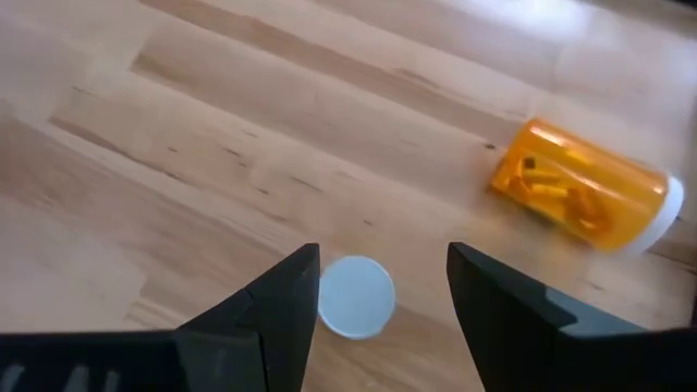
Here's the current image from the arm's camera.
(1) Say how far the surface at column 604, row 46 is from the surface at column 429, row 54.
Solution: roughly 10.9 centimeters
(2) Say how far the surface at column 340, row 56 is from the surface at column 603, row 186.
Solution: roughly 15.2 centimeters
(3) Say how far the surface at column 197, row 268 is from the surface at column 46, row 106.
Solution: roughly 13.0 centimeters
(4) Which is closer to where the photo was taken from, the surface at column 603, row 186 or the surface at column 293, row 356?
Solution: The surface at column 293, row 356 is closer to the camera.
